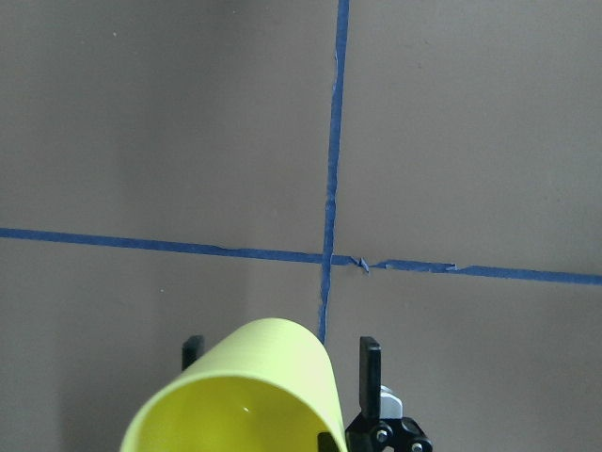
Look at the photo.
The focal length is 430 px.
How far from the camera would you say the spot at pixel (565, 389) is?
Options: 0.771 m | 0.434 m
0.434 m

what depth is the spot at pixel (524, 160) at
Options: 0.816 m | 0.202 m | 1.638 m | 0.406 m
0.406 m

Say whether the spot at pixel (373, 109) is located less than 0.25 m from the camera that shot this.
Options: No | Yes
No

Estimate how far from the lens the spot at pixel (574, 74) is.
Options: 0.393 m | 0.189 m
0.393 m

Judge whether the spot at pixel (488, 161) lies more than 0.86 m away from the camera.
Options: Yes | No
No

